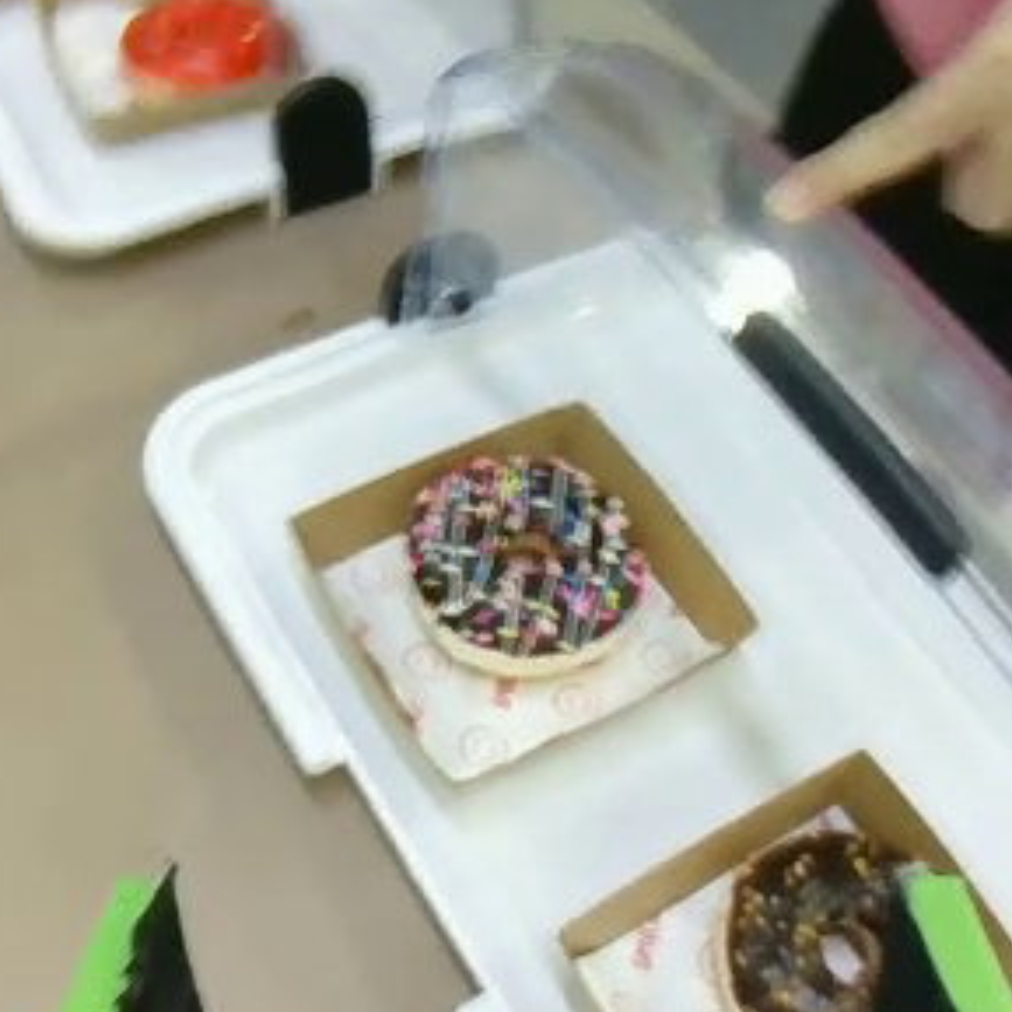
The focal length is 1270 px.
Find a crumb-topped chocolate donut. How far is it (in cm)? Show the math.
Position in the image: (527, 569)
Edge pixels: (411, 567), (646, 567)
Apparent span = 646 − 411 = 235 px
Real span ≈ 9.2 cm
Depth = focal length × real span / apparent span = 1270 × 9.2 / 235 = 49.7 cm
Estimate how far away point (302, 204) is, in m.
0.627
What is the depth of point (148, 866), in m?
0.441
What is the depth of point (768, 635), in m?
0.521
